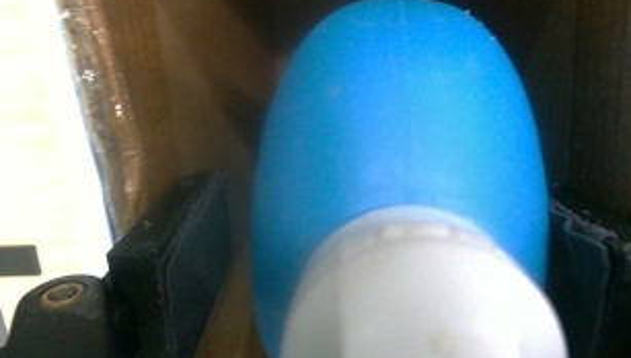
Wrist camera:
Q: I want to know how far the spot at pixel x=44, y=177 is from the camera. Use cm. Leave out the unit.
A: 28.3
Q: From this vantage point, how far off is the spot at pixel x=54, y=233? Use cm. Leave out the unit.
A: 29.4
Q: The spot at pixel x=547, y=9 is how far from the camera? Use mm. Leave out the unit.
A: 107
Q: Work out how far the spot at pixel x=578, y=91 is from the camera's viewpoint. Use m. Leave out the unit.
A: 0.090
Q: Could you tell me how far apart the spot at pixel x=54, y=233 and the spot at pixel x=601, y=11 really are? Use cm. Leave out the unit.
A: 31.6
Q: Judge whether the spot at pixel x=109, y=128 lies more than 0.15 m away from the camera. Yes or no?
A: no
